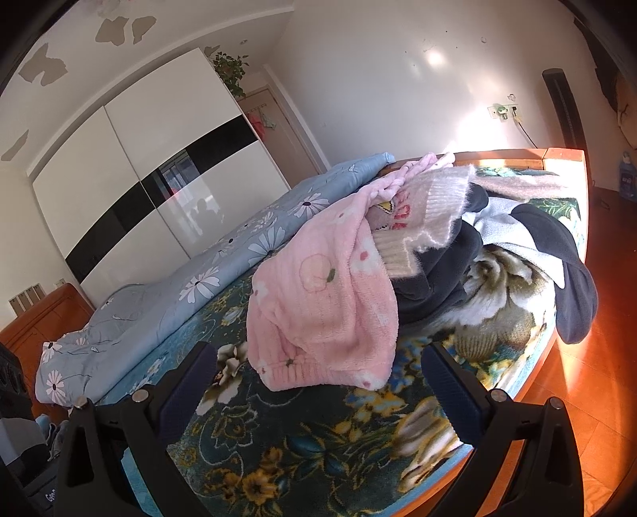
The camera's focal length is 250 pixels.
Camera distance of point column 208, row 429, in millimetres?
267
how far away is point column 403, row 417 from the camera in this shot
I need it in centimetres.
18.0
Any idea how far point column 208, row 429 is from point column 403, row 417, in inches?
10.4
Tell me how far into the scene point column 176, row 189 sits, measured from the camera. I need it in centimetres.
165.6
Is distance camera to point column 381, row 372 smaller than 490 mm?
yes
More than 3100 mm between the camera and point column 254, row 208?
no
